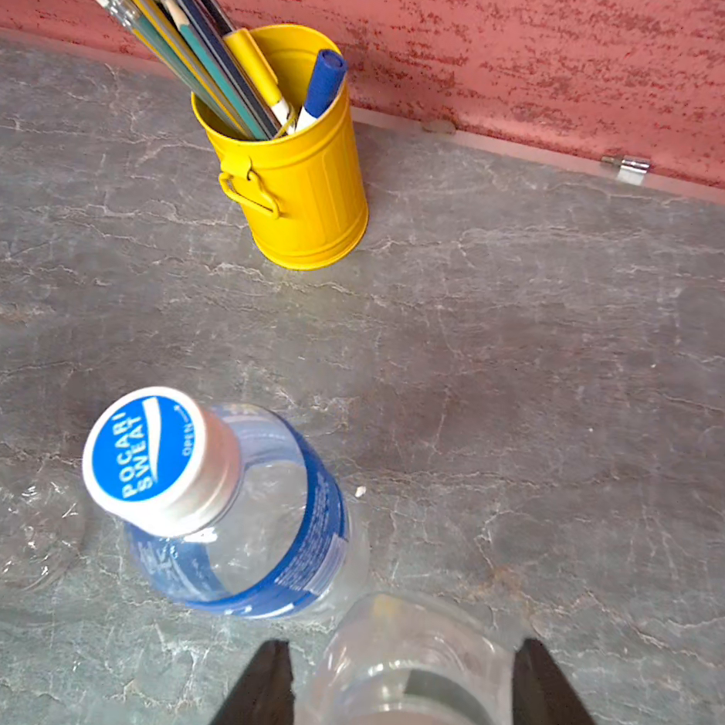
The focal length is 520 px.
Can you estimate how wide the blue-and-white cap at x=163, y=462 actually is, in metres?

About 0.036 m

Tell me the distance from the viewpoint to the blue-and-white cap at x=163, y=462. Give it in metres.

About 0.119 m

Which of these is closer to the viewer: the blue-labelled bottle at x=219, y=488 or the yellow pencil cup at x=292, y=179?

The blue-labelled bottle

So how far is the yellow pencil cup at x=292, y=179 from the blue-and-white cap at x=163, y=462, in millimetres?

About 233 mm

